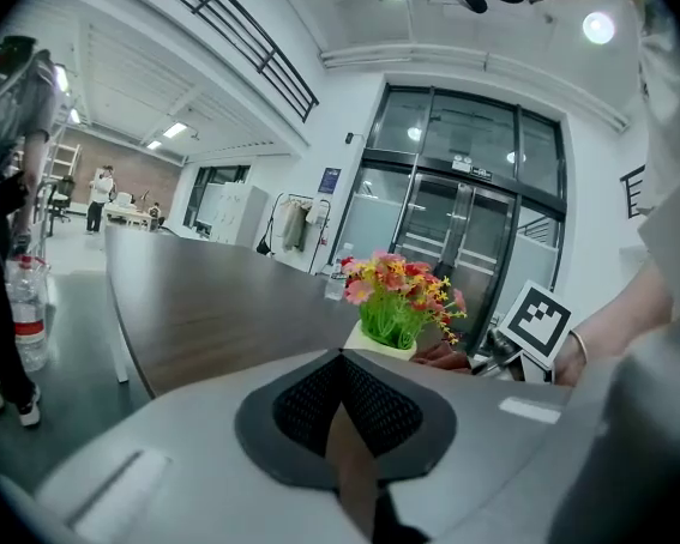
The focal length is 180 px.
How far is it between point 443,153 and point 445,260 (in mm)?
1827

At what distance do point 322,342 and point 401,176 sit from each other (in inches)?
123.59

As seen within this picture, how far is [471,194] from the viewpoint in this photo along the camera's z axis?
230.5 centimetres

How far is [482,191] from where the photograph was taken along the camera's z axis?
7.287 feet

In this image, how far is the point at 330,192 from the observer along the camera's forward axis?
9.044ft

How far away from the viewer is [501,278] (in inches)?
85.14

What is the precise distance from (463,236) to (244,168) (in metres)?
4.99

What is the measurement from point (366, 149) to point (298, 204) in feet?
5.35

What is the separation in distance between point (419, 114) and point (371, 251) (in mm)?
2825

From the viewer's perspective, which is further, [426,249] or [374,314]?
[426,249]

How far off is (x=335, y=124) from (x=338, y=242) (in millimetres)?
2229

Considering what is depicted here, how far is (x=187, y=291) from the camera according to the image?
31.2 cm

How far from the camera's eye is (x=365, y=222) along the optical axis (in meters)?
2.93

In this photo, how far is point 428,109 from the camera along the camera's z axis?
7.992 feet

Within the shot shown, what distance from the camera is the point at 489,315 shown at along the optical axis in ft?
7.32

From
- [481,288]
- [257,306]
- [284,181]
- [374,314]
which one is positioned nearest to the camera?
[374,314]

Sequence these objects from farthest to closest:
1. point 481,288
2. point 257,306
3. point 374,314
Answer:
point 481,288 > point 257,306 > point 374,314

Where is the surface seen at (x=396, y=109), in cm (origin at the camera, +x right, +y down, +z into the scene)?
(111.1, -319.5, 272.2)

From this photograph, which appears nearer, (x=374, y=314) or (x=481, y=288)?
(x=374, y=314)

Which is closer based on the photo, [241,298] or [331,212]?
[241,298]

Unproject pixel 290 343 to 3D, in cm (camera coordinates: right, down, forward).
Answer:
(-8.3, 12.2, 29.3)

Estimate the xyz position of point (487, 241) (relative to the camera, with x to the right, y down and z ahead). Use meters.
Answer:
(2.230, -0.443, 2.269)

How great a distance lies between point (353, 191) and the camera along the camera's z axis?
296.9 cm
